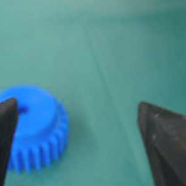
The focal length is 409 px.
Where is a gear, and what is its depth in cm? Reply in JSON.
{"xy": [34, 126], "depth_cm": 34.9}
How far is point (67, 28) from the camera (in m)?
0.521
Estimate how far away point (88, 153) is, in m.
0.382
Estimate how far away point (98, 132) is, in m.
0.399
